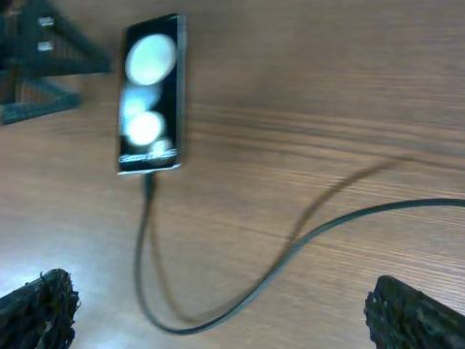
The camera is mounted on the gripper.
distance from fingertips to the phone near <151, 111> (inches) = 9.9
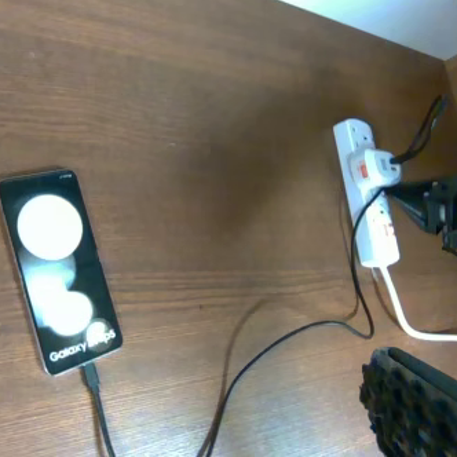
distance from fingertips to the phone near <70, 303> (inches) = 11.7
